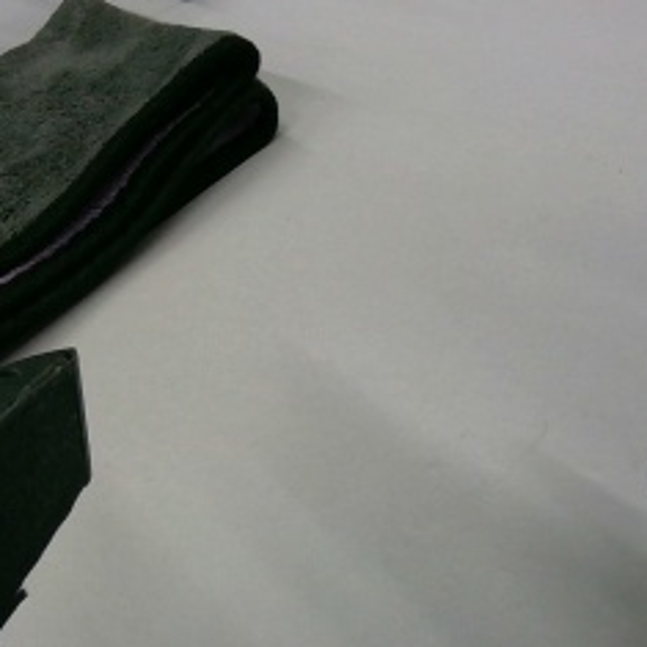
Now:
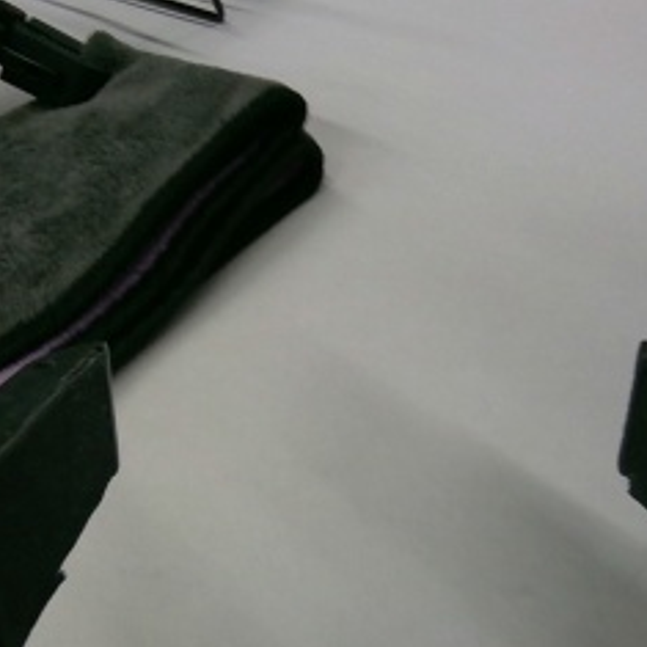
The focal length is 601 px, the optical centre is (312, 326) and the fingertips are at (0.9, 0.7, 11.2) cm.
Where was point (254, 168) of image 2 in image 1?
[212, 113]
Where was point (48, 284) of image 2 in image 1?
[16, 218]
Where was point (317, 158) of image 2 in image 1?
[272, 106]
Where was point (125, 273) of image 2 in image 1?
[88, 208]
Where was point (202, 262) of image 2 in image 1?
[160, 197]
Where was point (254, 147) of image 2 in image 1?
[211, 93]
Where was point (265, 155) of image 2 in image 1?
[220, 99]
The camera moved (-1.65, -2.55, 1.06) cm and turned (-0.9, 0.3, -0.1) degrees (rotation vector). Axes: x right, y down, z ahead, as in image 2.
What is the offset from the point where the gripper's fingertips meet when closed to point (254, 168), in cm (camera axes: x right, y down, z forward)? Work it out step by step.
Match in image 1: (212, 113)
Lens distortion: small
Without the rotation = (212, 113) rotated by (0.9, -0.3, 0.1) degrees = (209, 102)
Disparity in y = 102 − 168 = -66 px
Pixels from centre = 102 − 326 = -224 px
Depth = (focal length × move down − pixels from centre × move ahead) / disparity = (601 × (-2.55) − (-224) × 1.06) / (-66) = (-1532.55 − (-237.44)) / (-66) = -1295.11 / (-66) = 19.6 cm
Right of the camera = (x − centre x) × depth / focal length = (254 − 312) × 19.6 / 601 = -1.9 cm
Down from the camera = (y − centre y) × depth / focal length = (168 − 326) × 19.6 / 601 = -5.2 cm
From the fingertips = (right, down, depth) − fingertips = (-1.9, -5.2, 19.6) − (0.9, 0.7, 11.2) = (-2.8, -5.9, 8.4) cm
Between the fingers? no
